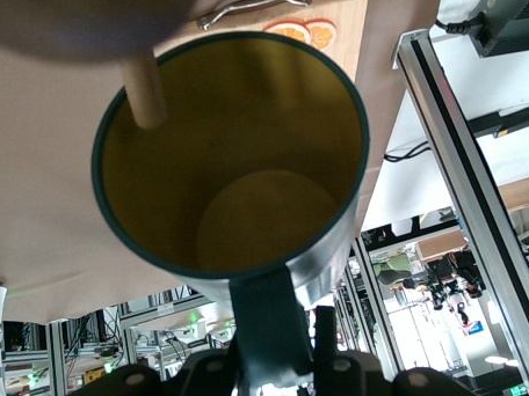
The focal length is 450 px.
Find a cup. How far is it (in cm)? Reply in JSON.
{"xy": [233, 173], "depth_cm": 20.4}
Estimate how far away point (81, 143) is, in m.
0.598
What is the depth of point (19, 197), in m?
0.685
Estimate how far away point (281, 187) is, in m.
0.209
